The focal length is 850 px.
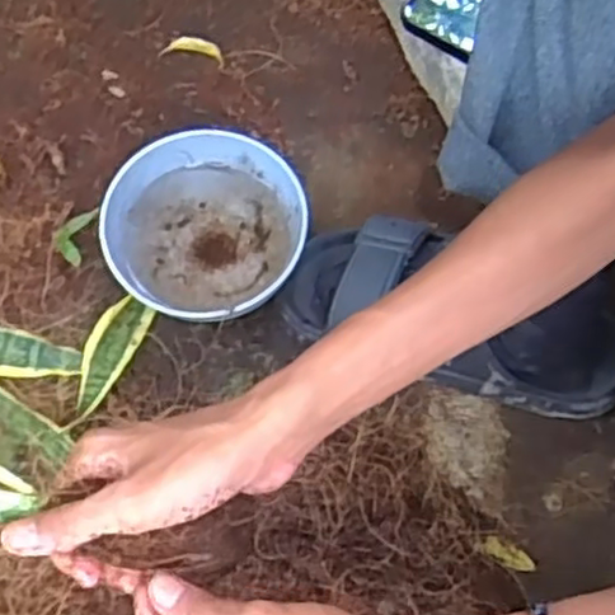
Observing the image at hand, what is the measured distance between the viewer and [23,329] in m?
0.673

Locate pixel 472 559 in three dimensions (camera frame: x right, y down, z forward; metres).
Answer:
(0.117, 0.178, 0.598)

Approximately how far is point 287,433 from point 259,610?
0.239 feet

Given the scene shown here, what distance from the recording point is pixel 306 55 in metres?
0.780

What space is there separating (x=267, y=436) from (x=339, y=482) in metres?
0.214

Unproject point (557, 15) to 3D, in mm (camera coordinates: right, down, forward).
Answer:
(133, -156, 439)

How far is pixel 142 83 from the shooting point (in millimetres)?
756

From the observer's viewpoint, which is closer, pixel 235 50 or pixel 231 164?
pixel 231 164

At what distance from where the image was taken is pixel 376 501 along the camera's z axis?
1.881ft

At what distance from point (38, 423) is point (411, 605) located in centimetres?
29.5

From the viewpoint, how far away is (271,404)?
37.2 cm

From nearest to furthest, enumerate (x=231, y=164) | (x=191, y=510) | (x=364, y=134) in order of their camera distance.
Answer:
(x=191, y=510) → (x=231, y=164) → (x=364, y=134)

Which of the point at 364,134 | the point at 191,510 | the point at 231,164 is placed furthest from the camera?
the point at 364,134

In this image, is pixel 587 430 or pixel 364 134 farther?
pixel 364 134

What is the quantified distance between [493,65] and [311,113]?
0.961 feet

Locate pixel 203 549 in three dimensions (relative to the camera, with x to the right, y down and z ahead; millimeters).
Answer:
(-45, 108, 388)

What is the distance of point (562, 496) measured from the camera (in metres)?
0.641

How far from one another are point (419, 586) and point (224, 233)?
0.310 meters

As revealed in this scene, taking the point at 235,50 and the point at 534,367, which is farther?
the point at 235,50

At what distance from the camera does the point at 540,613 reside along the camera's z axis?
35.5 centimetres

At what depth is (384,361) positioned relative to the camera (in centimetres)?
39.0

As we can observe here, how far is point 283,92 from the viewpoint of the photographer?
2.492 ft

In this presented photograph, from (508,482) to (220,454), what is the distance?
13.69 inches
